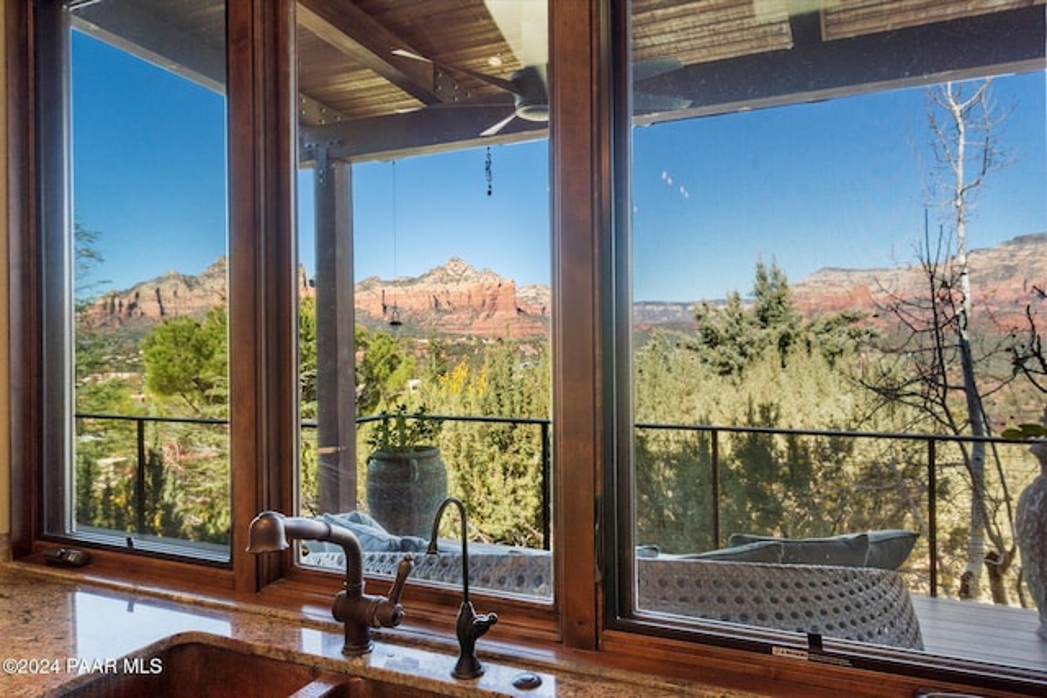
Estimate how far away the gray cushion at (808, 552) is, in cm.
169.0
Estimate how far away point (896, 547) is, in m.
1.75
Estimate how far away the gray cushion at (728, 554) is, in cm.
170.8
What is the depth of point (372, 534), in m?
1.87
